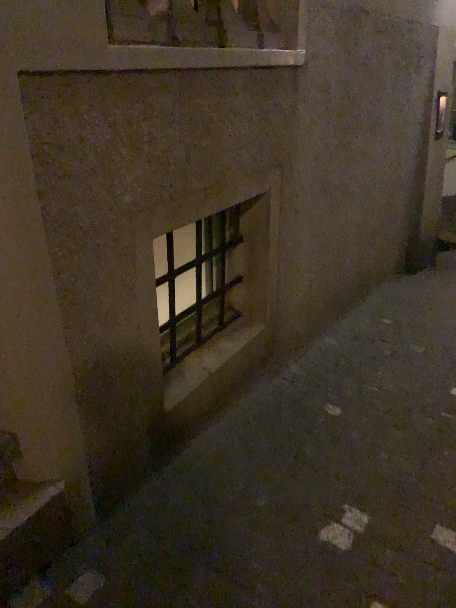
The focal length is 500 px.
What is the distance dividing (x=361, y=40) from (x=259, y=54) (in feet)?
4.25

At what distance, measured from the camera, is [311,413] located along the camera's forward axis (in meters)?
2.47

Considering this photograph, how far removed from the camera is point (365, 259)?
3.92 metres

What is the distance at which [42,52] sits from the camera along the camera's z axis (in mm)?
1117

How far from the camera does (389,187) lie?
164 inches

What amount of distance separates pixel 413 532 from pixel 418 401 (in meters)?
0.99

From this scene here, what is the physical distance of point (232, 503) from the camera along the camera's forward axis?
72.1 inches

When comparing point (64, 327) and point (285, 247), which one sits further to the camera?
point (285, 247)

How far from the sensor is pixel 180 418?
6.76ft

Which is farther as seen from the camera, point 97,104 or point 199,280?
point 199,280

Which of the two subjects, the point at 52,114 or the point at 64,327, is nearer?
the point at 52,114

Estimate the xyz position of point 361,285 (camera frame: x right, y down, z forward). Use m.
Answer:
(1.08, -0.10, 4.06)

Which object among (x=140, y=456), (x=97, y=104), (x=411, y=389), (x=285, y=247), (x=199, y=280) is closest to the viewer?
(x=97, y=104)

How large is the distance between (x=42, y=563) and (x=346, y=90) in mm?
2671

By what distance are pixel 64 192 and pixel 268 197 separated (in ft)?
3.91

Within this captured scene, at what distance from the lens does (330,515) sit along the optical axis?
71.9 inches

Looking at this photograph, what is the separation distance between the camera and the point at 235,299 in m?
2.53

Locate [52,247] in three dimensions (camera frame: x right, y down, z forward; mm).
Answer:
(-437, -126, 1262)

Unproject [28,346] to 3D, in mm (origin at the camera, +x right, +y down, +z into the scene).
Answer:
(-514, 128, 1305)

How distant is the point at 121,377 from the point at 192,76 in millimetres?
1003

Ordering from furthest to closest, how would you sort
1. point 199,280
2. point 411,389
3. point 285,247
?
1. point 411,389
2. point 285,247
3. point 199,280

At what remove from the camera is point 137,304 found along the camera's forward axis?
161cm

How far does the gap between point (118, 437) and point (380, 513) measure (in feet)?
3.28
